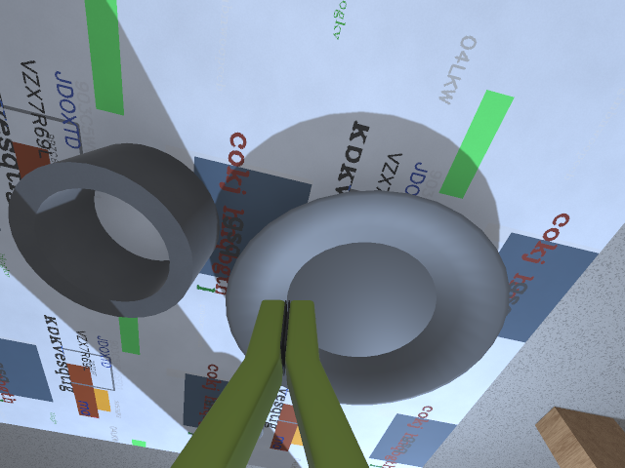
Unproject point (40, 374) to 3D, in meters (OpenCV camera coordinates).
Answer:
(-0.282, 0.146, 0.306)

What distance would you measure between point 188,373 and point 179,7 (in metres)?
0.299

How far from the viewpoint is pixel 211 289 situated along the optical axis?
24.2 centimetres

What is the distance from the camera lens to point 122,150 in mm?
173

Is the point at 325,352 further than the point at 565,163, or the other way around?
the point at 325,352

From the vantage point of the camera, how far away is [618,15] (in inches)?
5.82

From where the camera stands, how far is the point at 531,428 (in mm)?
1697

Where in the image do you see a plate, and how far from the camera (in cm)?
(378, 291), 23.0 cm

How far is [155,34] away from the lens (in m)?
0.161

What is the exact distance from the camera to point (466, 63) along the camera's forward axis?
0.527ft

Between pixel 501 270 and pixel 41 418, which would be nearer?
pixel 501 270

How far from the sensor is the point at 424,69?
0.163 metres

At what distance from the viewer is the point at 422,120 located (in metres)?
0.175

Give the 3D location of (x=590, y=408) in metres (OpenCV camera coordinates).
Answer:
(1.497, 0.939, 1.589)

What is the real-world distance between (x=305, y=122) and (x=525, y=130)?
13.1 centimetres

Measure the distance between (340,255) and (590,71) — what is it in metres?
0.176

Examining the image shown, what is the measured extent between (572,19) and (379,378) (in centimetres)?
27.7
